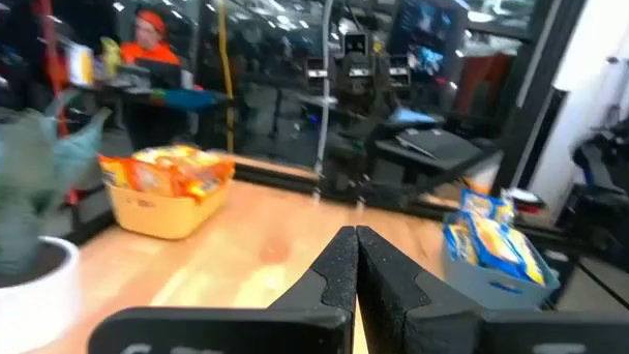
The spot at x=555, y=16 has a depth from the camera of 25.0 in.
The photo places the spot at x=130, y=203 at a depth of 20.1 in.
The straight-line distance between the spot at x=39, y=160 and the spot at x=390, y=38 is 39.7 in.
